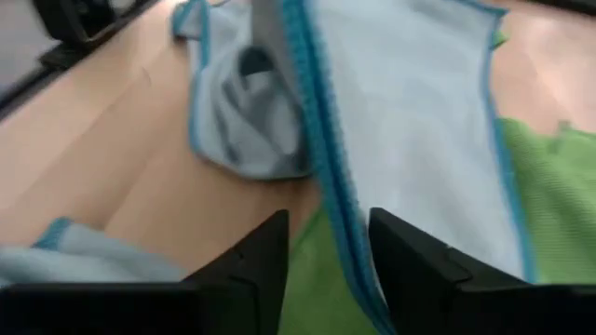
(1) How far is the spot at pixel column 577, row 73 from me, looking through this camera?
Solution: 357 mm
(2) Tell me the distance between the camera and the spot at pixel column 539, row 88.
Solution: 319 mm
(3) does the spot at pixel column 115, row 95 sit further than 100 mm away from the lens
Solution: yes
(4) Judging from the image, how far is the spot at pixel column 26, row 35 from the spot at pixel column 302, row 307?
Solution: 286 mm
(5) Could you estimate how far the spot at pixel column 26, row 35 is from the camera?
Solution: 231 mm
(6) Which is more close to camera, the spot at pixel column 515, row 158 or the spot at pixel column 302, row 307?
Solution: the spot at pixel column 302, row 307
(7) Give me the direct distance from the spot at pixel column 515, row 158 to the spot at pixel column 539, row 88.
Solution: 168 mm
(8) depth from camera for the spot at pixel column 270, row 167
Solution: 175 mm
